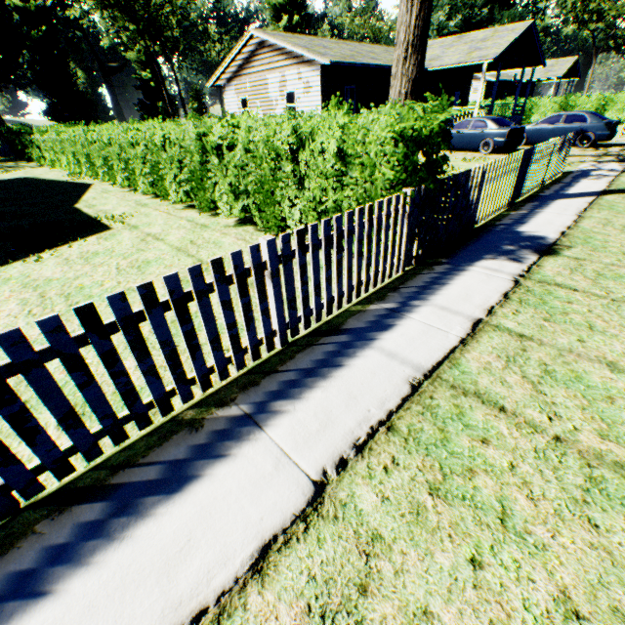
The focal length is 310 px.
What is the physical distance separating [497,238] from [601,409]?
4.12 m

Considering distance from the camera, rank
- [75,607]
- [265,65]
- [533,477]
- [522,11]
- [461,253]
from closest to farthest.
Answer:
1. [75,607]
2. [533,477]
3. [461,253]
4. [265,65]
5. [522,11]

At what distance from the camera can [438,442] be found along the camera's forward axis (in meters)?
2.37

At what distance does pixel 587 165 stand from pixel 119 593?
1643cm

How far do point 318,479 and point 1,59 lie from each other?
217 feet

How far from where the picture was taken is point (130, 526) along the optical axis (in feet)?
6.57

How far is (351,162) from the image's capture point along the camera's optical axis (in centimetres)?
473

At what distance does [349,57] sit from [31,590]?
23.5 m

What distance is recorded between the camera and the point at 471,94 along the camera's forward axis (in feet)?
129

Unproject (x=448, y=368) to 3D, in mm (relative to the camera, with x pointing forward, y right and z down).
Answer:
(3035, 1323, 545)

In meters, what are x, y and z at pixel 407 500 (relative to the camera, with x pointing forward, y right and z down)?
(2.04, 0.62, 1.23)

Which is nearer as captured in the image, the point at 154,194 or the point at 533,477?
the point at 533,477

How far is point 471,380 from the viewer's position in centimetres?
289

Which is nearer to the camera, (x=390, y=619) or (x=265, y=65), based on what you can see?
(x=390, y=619)

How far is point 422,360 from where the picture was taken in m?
3.16

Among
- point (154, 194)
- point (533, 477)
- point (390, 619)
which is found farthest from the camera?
point (154, 194)

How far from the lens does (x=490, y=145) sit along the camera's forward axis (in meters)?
15.7

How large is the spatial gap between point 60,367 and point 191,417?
6.59 feet

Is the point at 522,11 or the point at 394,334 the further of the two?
the point at 522,11

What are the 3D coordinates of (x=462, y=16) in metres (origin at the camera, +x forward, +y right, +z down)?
(50.97, 24.45, -48.34)

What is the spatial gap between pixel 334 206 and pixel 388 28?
88635 mm

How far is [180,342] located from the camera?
150 inches

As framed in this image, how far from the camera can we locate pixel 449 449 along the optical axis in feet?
7.62
